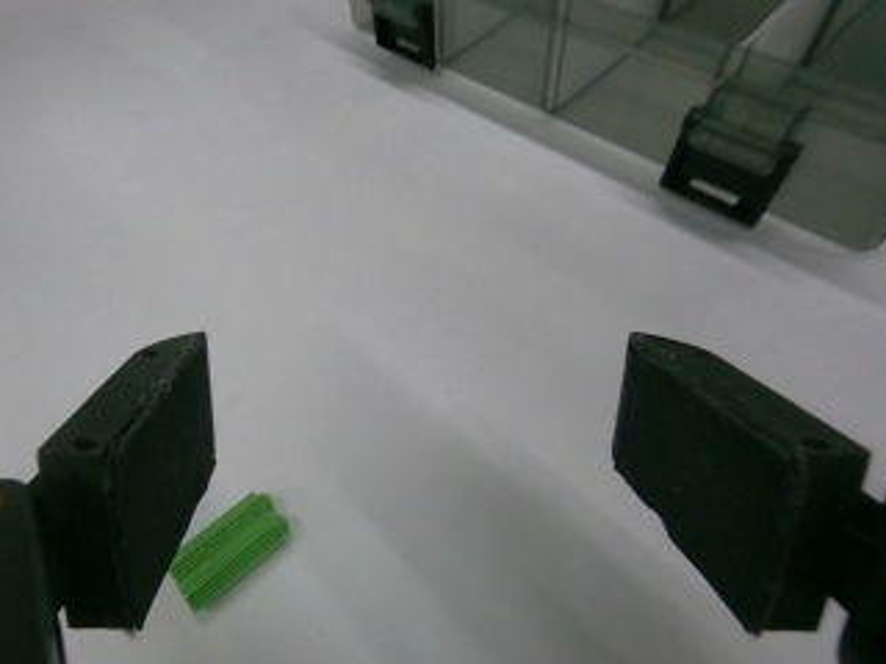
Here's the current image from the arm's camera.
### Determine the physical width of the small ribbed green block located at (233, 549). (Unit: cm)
Around 1.2 centimeters.

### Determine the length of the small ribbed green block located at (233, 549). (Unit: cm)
Around 2.5 centimeters.

